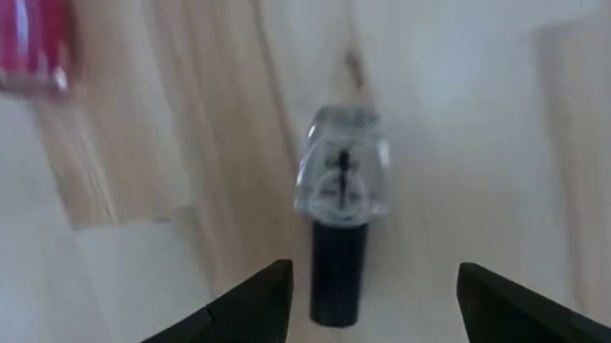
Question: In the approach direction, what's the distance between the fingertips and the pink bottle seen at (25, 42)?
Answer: 1.6 cm.

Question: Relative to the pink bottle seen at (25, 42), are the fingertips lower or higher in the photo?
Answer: Lower.

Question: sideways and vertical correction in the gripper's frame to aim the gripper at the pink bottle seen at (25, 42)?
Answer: Left: 9.6 cm and up: 6.3 cm.

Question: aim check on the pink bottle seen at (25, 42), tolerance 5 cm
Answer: No.

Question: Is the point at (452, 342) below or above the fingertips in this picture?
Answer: Below.

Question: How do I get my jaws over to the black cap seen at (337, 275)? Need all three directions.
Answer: Left: 1.1 cm, up: 0.0 cm and back: 0.0 cm.

